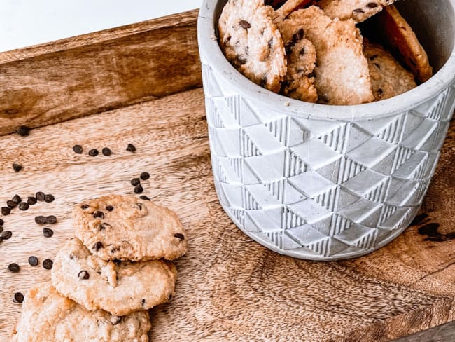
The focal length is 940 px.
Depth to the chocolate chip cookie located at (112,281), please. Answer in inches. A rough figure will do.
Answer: 18 in.
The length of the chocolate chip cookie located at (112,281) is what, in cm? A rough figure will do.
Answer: Somewhere around 6 cm.
